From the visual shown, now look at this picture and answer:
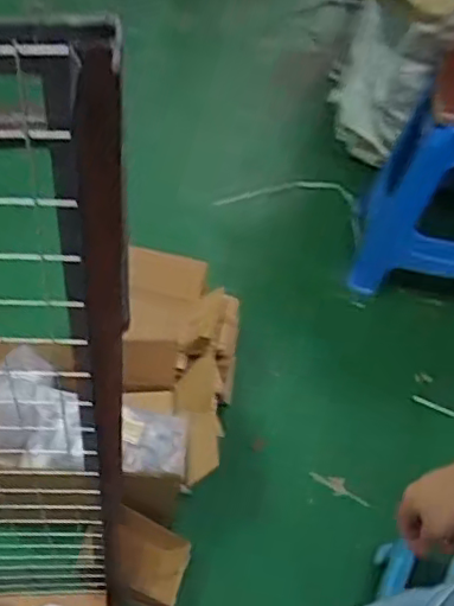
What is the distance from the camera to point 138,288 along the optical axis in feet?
5.056

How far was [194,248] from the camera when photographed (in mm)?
2472

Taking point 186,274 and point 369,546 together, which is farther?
point 186,274

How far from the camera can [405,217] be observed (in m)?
1.758

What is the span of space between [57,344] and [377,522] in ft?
3.548

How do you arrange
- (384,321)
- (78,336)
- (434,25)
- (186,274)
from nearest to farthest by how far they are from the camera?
1. (78,336)
2. (186,274)
3. (434,25)
4. (384,321)

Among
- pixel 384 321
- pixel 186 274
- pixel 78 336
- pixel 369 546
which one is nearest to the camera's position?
pixel 78 336

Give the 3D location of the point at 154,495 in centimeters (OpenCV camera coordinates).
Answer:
(-13.6, 36.6, 126.2)

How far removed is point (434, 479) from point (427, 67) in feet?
4.388

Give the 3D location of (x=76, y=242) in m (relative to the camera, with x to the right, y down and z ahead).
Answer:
(-0.105, -0.040, 0.476)

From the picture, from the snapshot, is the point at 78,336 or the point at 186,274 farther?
the point at 186,274

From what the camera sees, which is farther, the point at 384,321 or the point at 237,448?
the point at 384,321

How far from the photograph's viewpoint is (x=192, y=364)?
1.445 m

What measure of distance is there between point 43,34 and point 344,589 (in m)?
1.241

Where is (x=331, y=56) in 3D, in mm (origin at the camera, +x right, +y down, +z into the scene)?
(271, -674, 2234)

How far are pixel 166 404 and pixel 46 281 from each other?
976 mm

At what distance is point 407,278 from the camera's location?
1835mm

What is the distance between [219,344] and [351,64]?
111.5 cm

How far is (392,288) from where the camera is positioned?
5.966ft

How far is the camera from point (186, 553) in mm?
1266

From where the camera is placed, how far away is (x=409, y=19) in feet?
5.485

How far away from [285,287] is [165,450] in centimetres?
69.1

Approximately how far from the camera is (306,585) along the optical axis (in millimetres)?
1325
